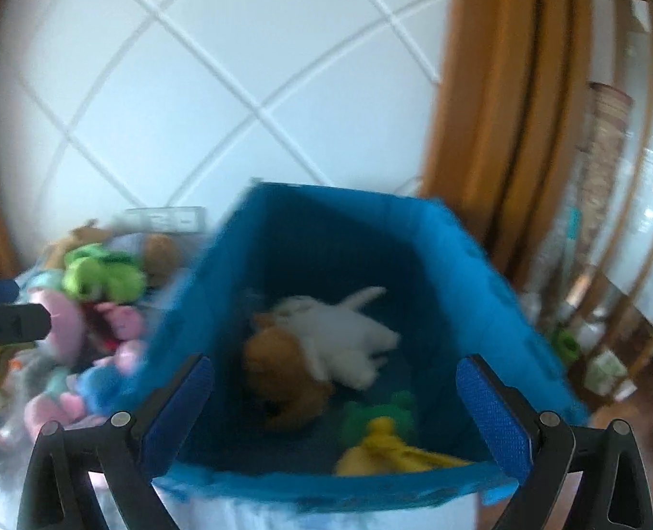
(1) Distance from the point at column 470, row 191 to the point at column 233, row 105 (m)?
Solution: about 0.638 m
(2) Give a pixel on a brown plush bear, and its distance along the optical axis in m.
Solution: column 284, row 373, 0.391 m
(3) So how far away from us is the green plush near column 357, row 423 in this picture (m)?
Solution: about 0.419 m
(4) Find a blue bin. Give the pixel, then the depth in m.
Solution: column 462, row 287, 0.434 m
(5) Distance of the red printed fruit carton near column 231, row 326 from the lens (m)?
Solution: I'd need a view that shows the red printed fruit carton, and this one doesn't.
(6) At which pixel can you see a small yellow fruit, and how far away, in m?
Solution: I can't answer that: there isn't a small yellow fruit in the photo.
